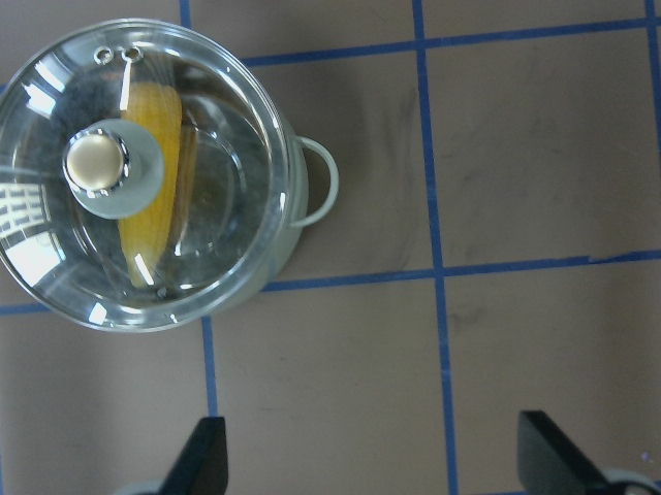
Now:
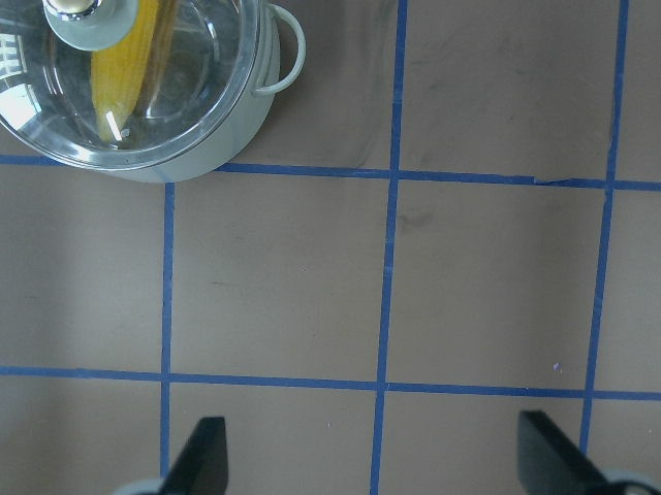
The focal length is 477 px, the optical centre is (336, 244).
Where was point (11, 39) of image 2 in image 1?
[36, 202]
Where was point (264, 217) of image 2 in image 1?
[308, 333]
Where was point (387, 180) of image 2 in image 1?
[433, 280]
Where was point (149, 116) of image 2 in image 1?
[179, 252]
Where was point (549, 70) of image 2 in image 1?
[587, 144]
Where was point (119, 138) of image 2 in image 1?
[151, 282]
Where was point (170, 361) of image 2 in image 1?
out of view
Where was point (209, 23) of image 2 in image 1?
[231, 153]
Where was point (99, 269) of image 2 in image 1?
[142, 409]
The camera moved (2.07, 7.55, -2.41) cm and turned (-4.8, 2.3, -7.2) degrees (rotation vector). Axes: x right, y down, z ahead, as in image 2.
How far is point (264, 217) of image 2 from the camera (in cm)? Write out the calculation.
Same point in image 1: (308, 333)
Lens distortion: small
Corrected for the turn = (308, 333) rotated by (4.8, -2.3, 7.2) degrees = (281, 287)
Parallax in y = 287 - 217 = 70 px
Pixels from centre = 287 - 244 = 43 px
Depth = (focal length * move down - pixels from centre * move ahead) / parallax = (477 * 7.55 - 43 * (-2.41)) / 70 = (3601.35 - (-103.63)) / 70 = 3704.98 / 70 = 52.9 cm
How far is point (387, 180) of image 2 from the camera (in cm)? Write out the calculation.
Same point in image 1: (433, 280)
Lens distortion: small
Corrected for the turn = (433, 280) rotated by (4.8, -2.3, 7.2) degrees = (410, 250)
Parallax in y = 250 - 180 = 70 px
Pixels from centre = 250 - 244 = 6 px
Depth = (focal length * move down - pixels from centre * move ahead) / parallax = (477 * 7.55 - 6 * (-2.41)) / 70 = (3601.35 - (-14.46)) / 70 = 3615.81 / 70 = 51.7 cm
